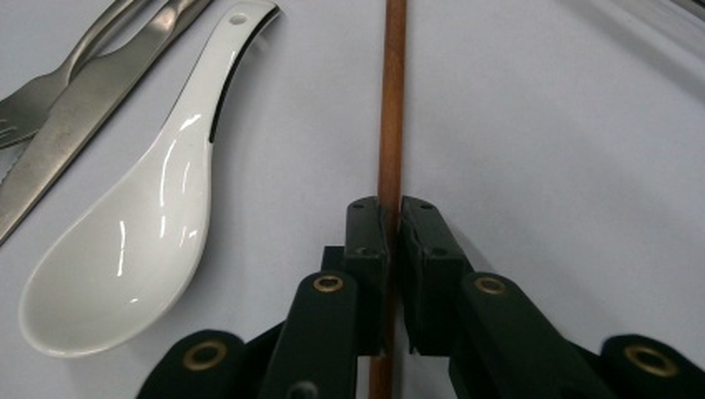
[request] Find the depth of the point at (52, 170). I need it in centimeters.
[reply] Maybe 12.4 cm.
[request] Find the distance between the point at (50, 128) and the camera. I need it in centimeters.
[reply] I'd estimate 12.8 cm.
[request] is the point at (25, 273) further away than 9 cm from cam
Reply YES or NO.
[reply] YES.
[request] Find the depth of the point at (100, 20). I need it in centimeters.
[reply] I'd estimate 14.5 cm.
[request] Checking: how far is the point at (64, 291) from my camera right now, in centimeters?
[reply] Roughly 9.4 cm.
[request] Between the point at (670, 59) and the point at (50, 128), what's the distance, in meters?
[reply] My estimate is 0.221 m.
